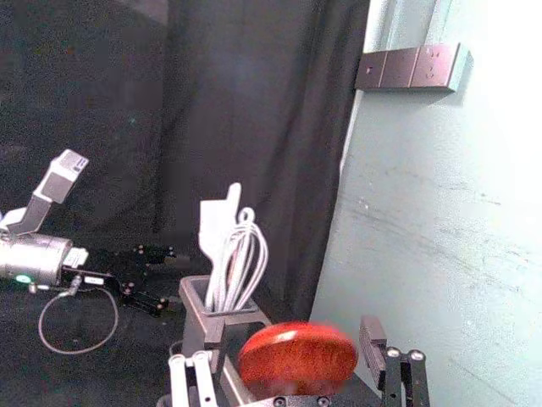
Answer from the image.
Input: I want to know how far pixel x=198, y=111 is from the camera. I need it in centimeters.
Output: 85.7cm
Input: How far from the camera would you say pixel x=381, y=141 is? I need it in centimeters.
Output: 87.0cm
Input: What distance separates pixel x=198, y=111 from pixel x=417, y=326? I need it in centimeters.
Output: 74.7cm
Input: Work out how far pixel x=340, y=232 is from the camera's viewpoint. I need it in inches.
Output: 39.1in
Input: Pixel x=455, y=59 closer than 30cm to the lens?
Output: nope
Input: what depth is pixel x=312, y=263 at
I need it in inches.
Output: 41.2in
